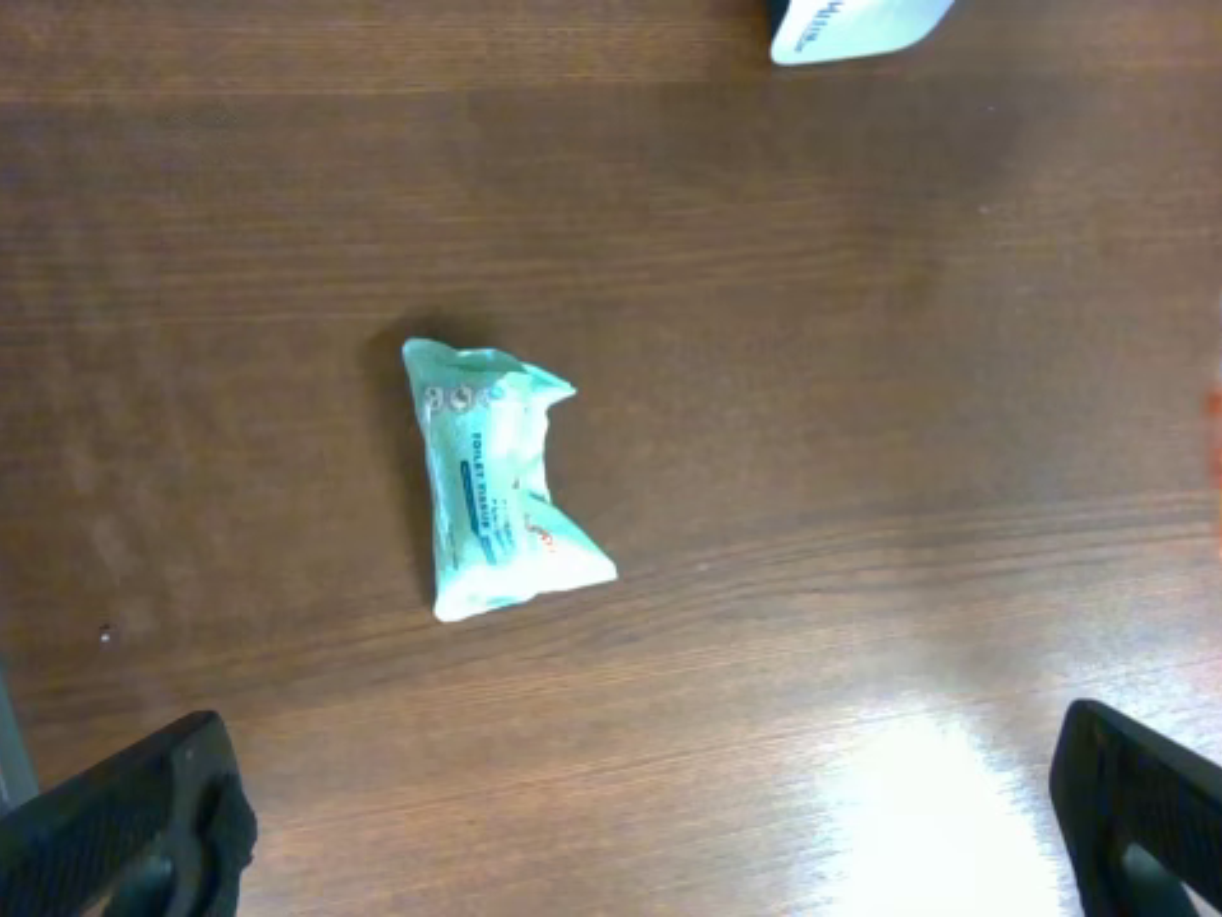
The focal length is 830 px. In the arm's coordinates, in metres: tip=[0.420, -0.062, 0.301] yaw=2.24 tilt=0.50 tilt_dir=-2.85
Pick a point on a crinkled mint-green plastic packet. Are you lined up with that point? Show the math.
Crinkled mint-green plastic packet: at (515, 551)
Going straight down, the gripper lands at: (525, 540)
Gap right in the picture: about -0.005 m
Gap up in the picture: about -0.004 m
Picture right, in the arm's axes = (cos(yaw), sin(yaw)) = (cos(2.24), sin(2.24)) = (-0.620, 0.784)
Picture up, in the arm's axes = (-sin(yaw), cos(yaw)) = (-0.784, -0.620)
Move = gap right * picture right + gap up * picture up = -0.005 * (-0.620, 0.784) + (-0.004) * (-0.784, -0.620) = (0.006, -0.001) m
Goal = tip + move = (0.420, -0.062) + (0.006, -0.001) = (0.426, -0.063) m
Distance to move = sqrt(0.006^2 + (-0.001)^2) = 0.006 m
Lined up (within 0.02 m)? 0.006 < 0.02, so yes
